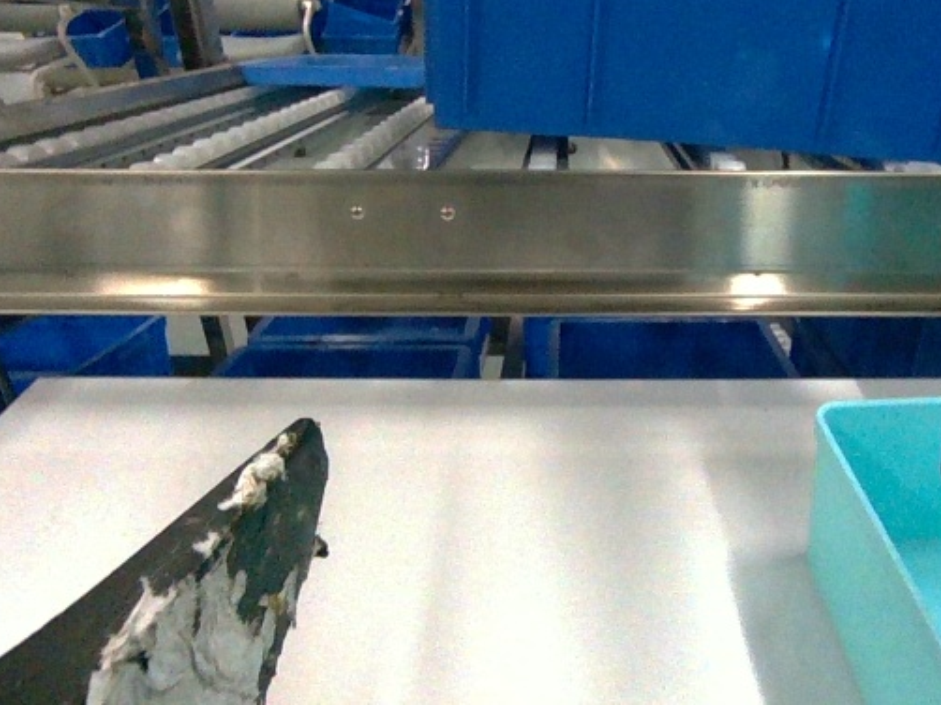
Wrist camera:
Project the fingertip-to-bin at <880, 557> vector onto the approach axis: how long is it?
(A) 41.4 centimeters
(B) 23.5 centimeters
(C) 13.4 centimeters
(C)
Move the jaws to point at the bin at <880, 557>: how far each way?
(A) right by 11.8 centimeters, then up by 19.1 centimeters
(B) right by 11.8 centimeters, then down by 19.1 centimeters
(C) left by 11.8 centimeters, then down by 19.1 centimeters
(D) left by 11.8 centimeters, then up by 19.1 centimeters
(B)
